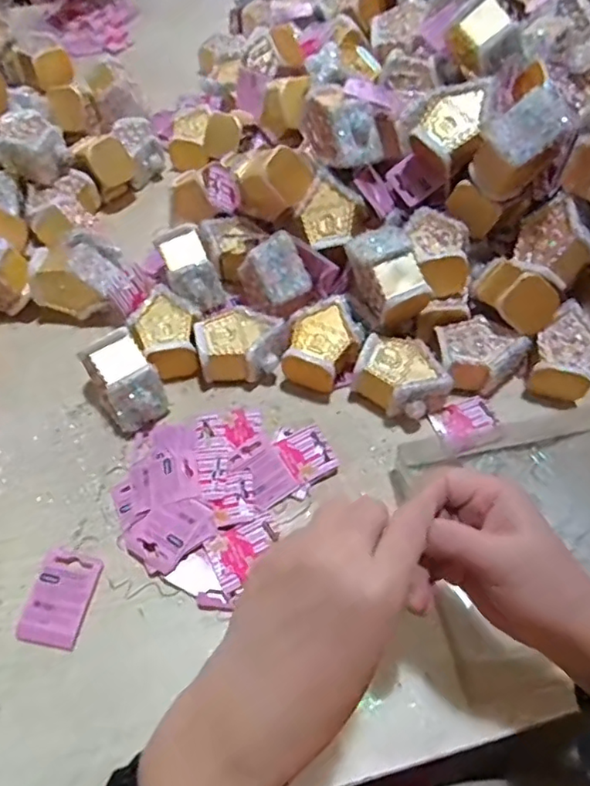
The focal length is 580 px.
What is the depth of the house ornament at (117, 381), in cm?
51.5
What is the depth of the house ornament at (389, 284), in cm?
52.0
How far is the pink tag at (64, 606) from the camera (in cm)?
44.3
